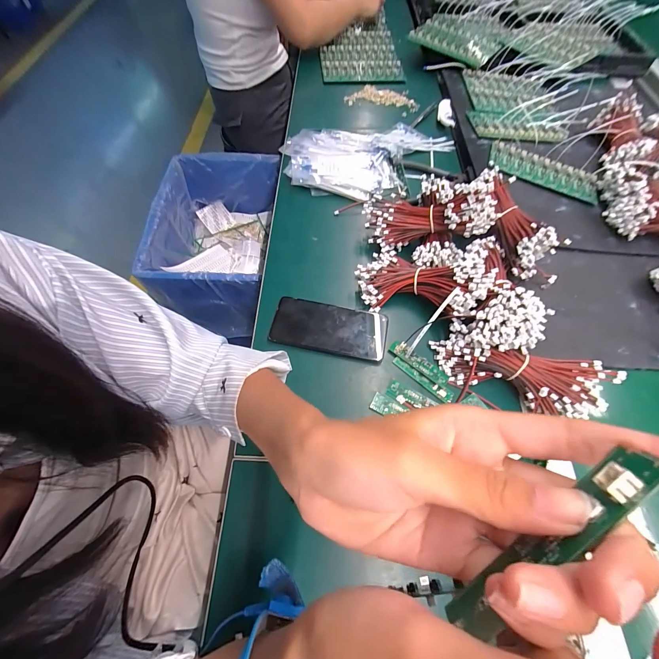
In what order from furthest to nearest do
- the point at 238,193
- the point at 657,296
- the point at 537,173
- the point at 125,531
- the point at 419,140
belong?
the point at 238,193 > the point at 419,140 > the point at 537,173 > the point at 657,296 > the point at 125,531

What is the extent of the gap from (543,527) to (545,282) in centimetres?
44.4

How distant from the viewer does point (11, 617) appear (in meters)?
0.18

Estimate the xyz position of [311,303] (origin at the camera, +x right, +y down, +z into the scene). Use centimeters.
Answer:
(-2.6, -3.7, 42.1)

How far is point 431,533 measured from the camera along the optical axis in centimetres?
11.5

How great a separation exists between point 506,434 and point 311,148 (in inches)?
22.75

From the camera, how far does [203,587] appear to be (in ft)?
1.26

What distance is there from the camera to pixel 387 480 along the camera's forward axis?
109 millimetres

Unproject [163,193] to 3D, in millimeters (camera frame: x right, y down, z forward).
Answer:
(-394, -324, 707)

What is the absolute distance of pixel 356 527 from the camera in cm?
12.5

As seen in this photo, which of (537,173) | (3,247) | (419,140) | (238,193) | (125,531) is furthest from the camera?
(238,193)

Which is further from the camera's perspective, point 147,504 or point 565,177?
point 565,177

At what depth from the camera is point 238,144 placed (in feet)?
3.08

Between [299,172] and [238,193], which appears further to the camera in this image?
[238,193]

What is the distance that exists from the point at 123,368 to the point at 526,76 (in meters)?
0.90

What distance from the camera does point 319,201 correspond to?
1.685 feet

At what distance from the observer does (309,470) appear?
13.1 cm

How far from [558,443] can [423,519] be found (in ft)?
0.19

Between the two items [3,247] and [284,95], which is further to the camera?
[284,95]

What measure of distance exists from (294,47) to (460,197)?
0.76 metres

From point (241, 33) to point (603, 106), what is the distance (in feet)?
2.64

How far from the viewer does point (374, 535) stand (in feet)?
0.40

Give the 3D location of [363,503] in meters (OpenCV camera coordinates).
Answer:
(0.013, 0.069, 0.118)
